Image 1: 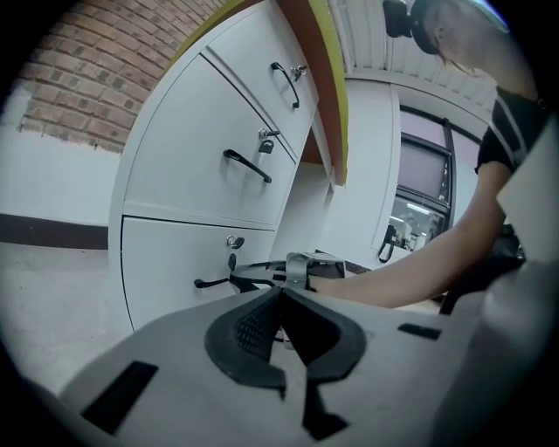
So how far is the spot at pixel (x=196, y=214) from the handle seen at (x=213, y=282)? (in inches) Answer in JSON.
{"result_in": 4.5}
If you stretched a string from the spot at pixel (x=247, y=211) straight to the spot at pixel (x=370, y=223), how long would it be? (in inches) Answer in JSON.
{"result_in": 53.1}
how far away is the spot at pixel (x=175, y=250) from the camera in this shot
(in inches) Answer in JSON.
{"result_in": 5.4}
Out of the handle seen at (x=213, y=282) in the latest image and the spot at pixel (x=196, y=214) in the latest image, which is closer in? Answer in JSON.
{"result": "spot at pixel (x=196, y=214) in the latest image"}
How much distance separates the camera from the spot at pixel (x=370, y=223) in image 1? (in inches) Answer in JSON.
{"result_in": 46.2}
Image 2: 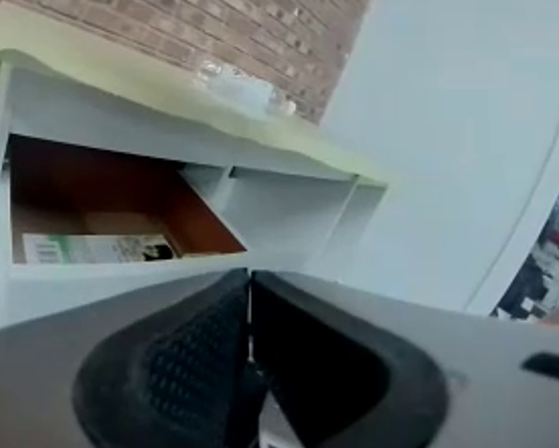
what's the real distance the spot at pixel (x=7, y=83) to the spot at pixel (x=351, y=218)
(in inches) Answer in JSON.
{"result_in": 42.8}
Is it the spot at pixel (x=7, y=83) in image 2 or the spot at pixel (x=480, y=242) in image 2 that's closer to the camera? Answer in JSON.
{"result": "spot at pixel (x=7, y=83) in image 2"}
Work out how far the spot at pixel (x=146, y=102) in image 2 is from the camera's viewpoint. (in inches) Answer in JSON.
{"result_in": 8.9}
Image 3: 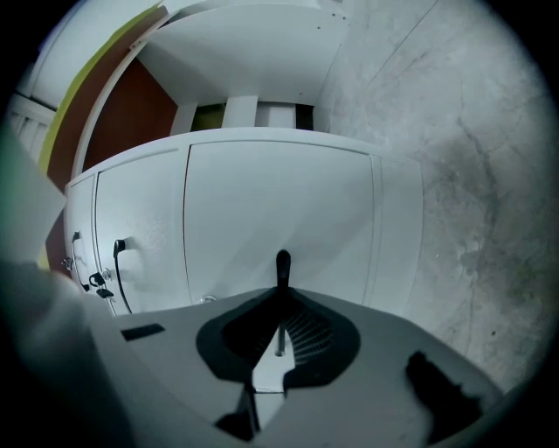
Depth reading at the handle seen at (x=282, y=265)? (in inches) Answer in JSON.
{"result_in": 4.5}
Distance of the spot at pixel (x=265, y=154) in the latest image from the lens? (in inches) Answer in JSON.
{"result_in": 4.0}
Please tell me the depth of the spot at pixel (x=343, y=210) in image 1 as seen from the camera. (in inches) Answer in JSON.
{"result_in": 50.8}
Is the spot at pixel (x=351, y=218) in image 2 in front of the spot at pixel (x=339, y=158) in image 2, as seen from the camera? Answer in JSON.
{"result": false}
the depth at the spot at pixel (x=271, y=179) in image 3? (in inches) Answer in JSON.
{"result_in": 4.1}
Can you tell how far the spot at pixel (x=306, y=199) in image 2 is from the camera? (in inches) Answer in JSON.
{"result_in": 38.9}
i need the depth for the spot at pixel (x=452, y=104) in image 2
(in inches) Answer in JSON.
{"result_in": 47.9}
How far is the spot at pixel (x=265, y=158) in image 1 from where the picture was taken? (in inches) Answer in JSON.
{"result_in": 9.0}
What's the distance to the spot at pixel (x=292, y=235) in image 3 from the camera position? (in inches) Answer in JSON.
{"result_in": 4.2}
